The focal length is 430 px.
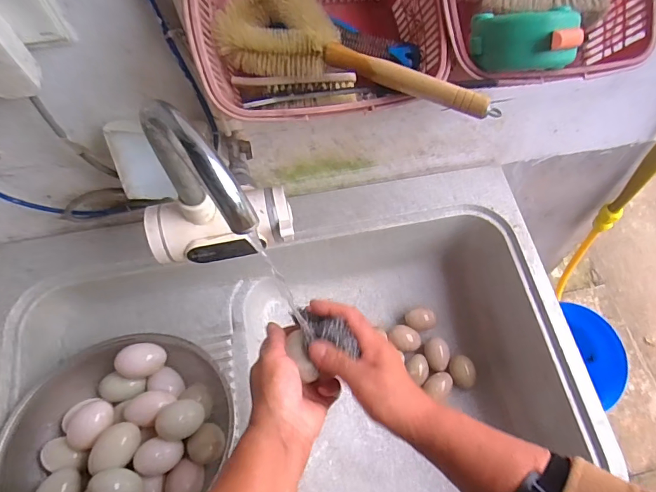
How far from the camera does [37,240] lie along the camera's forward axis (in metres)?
0.667

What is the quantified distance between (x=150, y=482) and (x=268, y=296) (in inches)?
13.01

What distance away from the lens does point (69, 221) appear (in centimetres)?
66.3

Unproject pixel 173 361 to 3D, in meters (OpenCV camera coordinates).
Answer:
(-0.213, 0.165, 0.619)

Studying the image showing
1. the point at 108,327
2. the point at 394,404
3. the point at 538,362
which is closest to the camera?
the point at 394,404

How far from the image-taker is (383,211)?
68.6cm

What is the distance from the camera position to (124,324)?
706 millimetres

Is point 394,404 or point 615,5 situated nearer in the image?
point 394,404

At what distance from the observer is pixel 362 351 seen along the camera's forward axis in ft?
1.274

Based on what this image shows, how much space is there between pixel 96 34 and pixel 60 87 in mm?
75

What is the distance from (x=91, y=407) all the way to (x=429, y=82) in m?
0.553

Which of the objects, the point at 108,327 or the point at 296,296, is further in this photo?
the point at 296,296

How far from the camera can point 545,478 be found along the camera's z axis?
30.2 centimetres

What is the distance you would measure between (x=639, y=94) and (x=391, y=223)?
44.4 cm

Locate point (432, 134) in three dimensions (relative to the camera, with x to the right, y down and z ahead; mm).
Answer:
(164, -169, 655)

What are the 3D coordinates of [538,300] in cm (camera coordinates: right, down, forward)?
(31.9, 8.2, 60.6)

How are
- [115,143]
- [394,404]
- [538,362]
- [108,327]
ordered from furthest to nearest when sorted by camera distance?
1. [108,327]
2. [538,362]
3. [115,143]
4. [394,404]

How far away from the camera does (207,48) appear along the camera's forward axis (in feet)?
1.277

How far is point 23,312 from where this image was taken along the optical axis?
637 mm

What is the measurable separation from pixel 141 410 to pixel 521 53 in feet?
1.917

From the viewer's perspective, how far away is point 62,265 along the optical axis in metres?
0.675

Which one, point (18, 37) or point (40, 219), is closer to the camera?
point (18, 37)

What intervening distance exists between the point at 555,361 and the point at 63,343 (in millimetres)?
739
